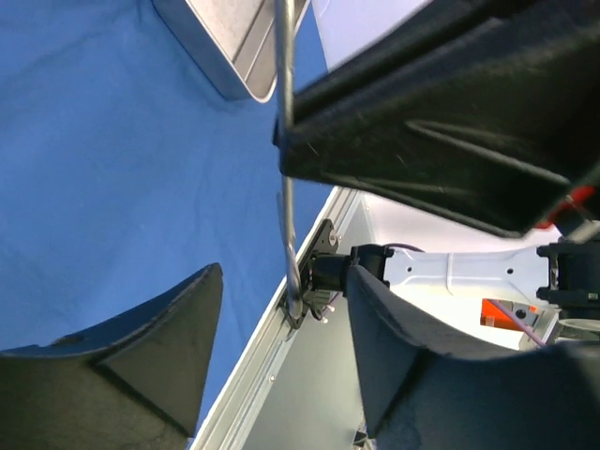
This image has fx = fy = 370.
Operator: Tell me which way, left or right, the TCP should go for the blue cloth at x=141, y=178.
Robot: From what I can see, left.
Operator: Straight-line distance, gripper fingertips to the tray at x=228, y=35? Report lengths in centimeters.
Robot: My estimate: 35.9 centimetres.
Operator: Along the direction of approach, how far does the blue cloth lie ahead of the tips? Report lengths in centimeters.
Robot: Looks like 15.5 centimetres.
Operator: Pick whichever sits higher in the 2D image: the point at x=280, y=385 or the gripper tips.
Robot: In the 2D image, the gripper tips appear higher than the point at x=280, y=385.
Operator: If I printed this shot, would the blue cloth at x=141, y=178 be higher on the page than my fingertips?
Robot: Yes.
